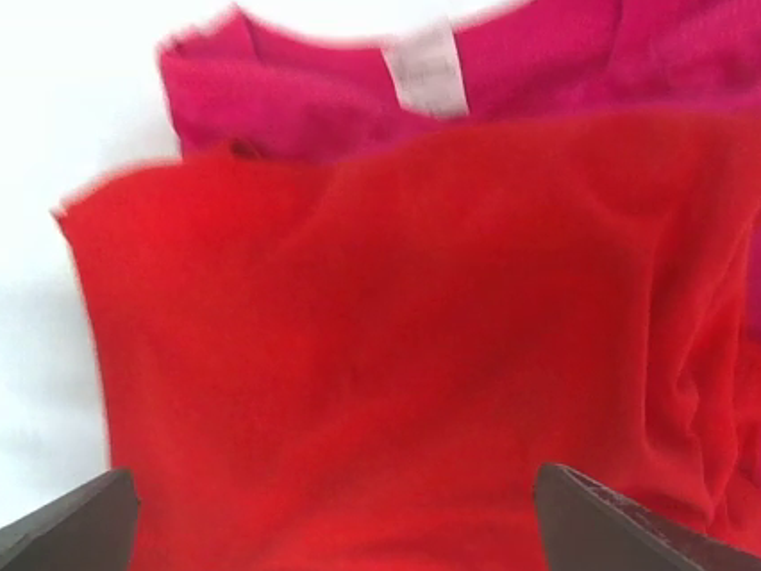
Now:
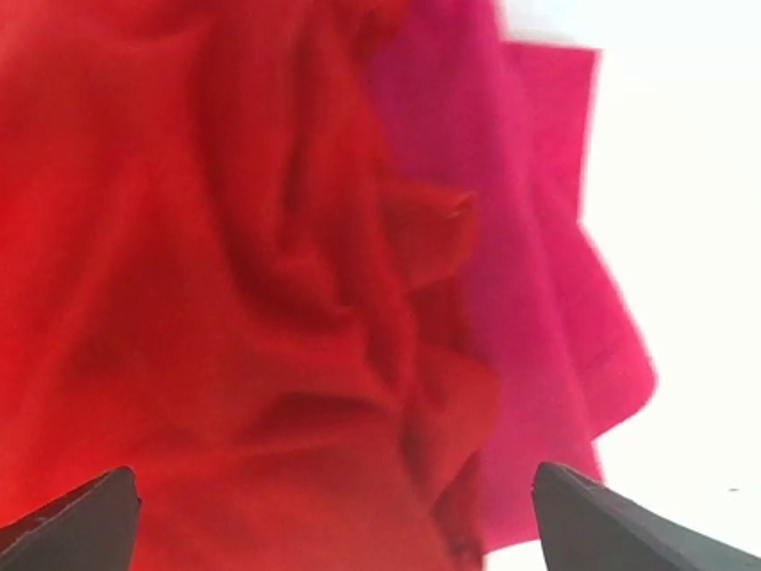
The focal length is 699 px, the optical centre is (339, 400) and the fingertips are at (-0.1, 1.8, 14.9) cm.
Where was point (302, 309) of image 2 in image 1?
[665, 425]
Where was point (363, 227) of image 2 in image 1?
[724, 370]
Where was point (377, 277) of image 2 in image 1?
[723, 410]
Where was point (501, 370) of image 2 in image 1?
out of view
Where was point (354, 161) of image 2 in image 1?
[731, 319]
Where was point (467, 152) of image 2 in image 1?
out of view
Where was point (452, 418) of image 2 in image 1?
[743, 535]
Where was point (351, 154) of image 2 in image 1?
[730, 314]
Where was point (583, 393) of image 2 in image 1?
out of view
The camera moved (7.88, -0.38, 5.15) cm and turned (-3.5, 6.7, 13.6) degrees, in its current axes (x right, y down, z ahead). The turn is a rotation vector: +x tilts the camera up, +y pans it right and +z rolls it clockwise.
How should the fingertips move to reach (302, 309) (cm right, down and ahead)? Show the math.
In image 1: (665, 425)
Lens distortion: small
Corrected for the turn = (665, 425) rotated by (3.5, -6.7, -13.6) degrees = (564, 318)
Disparity in x = 564 − 302 = 262 px
Pixels from centre = 564 − 339 = 225 px
Depth = (focal length × move right − pixels from centre × move ahead) / disparity = (699 × 7.88 − 225 × 5.15) / 262 = (5508.12 − 1158.75) / 262 = 4349.37 / 262 = 16.6 cm
Right of the camera = (x − centre x) × depth / focal length = (302 − 339) × 16.6 / 699 = -0.9 cm
Down from the camera = (y − centre y) × depth / focal length = (309 − 400) × 16.6 / 699 = -2.2 cm
Offset = (right, down, depth) − fingertips = (-0.9, -2.2, 16.6) − (-0.1, 1.8, 14.9) = (-0.8, -4.0, 1.7) cm
Between the fingers? no
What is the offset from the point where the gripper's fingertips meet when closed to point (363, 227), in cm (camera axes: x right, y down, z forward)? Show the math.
In image 1: (724, 370)
Lens distortion: small
Corrected for the turn = (724, 370) rotated by (3.5, -6.7, -13.6) degrees = (605, 254)
Disparity in x = 605 − 363 = 242 px
Pixels from centre = 605 − 339 = 266 px
Depth = (focal length × move right − pixels from centre × move ahead) / disparity = (699 × 7.88 − 266 × 5.15) / 242 = (5508.12 − 1369.9) / 242 = 4138.22 / 242 = 17.1 cm
Right of the camera = (x − centre x) × depth / focal length = (363 − 339) × 17.1 / 699 = 0.6 cm
Down from the camera = (y − centre y) × depth / focal length = (227 − 400) × 17.1 / 699 = -4.2 cm
Offset = (right, down, depth) − fingertips = (0.6, -4.2, 17.1) − (-0.1, 1.8, 14.9) = (0.7, -6.0, 2.2) cm
Between the fingers? no
